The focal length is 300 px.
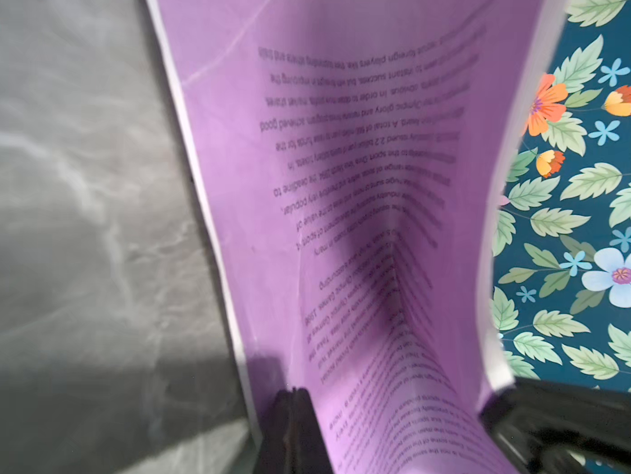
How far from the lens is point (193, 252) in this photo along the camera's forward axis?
0.233 ft

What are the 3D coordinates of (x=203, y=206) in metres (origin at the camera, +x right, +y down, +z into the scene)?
(-0.027, -0.007, 0.072)

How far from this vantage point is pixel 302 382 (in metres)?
0.102

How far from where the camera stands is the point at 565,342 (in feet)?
1.783

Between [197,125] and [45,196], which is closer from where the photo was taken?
[45,196]

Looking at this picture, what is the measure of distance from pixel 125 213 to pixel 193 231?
1.5cm

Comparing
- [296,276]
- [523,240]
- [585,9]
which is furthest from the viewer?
[523,240]

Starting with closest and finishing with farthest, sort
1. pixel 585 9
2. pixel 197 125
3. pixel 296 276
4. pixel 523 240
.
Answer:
pixel 197 125, pixel 296 276, pixel 585 9, pixel 523 240

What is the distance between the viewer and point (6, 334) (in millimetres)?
45

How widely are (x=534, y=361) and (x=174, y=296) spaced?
2.258ft

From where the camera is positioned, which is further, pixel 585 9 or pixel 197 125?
pixel 585 9

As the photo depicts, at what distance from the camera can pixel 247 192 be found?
0.081 m

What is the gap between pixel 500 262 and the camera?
0.571 meters

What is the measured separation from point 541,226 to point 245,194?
0.593 m

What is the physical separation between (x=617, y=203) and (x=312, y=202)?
575 mm

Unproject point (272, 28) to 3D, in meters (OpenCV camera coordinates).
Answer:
(-0.012, -0.055, 0.083)

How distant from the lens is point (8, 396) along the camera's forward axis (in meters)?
0.046

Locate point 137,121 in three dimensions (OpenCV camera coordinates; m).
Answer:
(-0.037, -0.023, 0.060)

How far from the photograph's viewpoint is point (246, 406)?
86mm

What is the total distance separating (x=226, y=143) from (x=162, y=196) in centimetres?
2.0

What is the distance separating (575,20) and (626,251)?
32.2 centimetres

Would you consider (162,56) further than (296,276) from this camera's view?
No

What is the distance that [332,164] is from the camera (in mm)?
109
